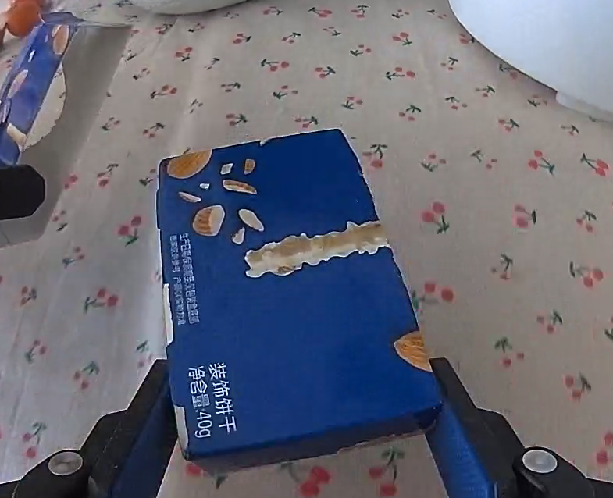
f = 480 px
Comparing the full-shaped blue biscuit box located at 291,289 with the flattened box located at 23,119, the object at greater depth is the flattened box.
